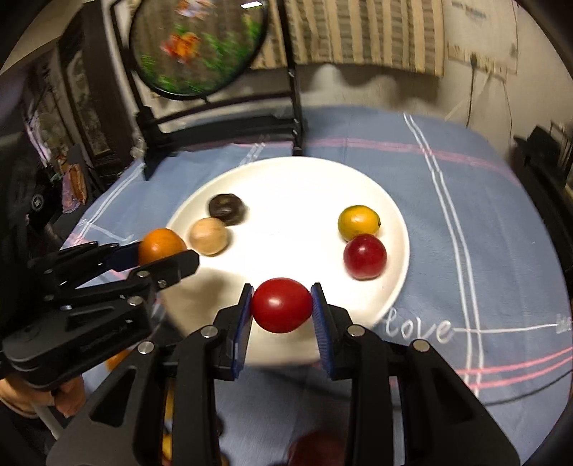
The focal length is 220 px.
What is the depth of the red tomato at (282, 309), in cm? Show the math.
Actual size ≈ 2.8 cm
Edge pixels: (282, 277), (282, 333)
Size in the image = 333 − 277 = 56 px
Depth = focal length × actual size / size in the image = 220 × 2.8 / 56 = 11.0 cm
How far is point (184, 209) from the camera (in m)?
0.255
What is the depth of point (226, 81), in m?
0.309
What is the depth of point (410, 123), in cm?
36.1
